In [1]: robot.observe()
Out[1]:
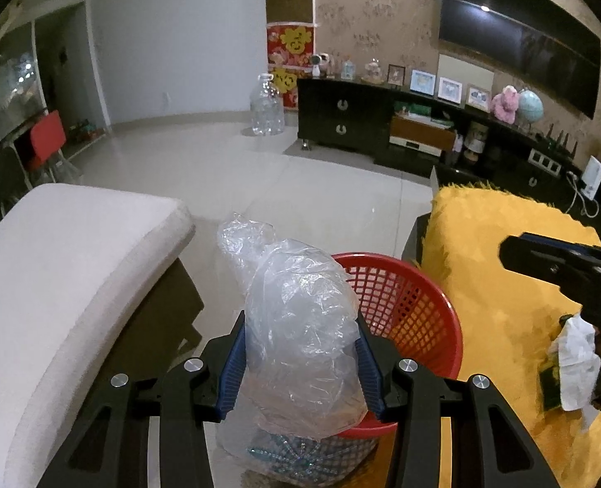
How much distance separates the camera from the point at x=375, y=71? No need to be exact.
approx. 105 cm

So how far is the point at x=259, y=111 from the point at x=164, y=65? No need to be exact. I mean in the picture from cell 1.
approx. 125 cm

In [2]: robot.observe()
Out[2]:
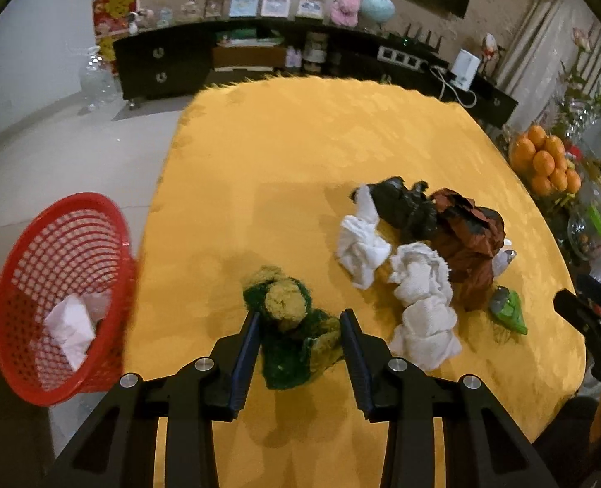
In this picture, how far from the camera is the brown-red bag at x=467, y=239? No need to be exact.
approx. 16 cm

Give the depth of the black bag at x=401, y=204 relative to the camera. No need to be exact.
approx. 18 cm

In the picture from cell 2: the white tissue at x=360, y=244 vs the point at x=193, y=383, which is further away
the white tissue at x=360, y=244

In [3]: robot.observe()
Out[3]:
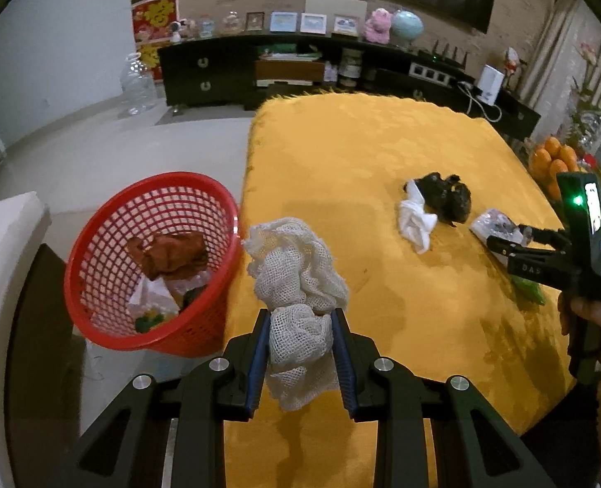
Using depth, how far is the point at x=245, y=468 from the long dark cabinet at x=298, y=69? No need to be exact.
approx. 144 cm

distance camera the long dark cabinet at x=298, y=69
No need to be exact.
approx. 110 cm

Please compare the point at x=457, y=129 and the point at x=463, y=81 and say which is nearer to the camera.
the point at x=457, y=129

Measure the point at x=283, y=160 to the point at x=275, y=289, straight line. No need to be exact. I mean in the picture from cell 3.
approx. 24 cm

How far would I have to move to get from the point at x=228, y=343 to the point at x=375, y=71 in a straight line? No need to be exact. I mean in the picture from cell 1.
approx. 140 cm

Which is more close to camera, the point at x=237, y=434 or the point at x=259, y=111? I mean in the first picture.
the point at x=237, y=434

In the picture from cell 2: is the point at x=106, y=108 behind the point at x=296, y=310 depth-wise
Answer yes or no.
yes

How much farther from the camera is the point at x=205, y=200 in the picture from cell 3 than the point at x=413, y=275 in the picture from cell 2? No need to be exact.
11 cm

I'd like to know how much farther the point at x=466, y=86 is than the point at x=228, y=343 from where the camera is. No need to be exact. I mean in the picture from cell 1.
approx. 83 cm

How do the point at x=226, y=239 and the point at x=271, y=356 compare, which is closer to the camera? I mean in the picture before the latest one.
the point at x=271, y=356

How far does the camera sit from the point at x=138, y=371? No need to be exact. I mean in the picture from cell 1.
approx. 35 cm

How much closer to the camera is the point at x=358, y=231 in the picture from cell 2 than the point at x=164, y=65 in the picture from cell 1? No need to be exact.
151 cm

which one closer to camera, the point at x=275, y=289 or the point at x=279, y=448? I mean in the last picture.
the point at x=275, y=289

